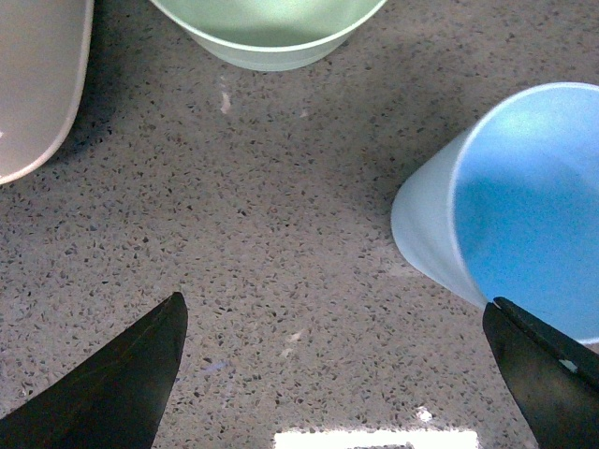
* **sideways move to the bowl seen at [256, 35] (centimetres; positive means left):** +3
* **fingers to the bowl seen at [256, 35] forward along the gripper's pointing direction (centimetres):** 13
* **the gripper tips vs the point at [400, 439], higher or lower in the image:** higher
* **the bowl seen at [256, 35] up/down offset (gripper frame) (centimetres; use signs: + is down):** -6
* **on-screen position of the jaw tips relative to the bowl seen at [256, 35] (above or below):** below
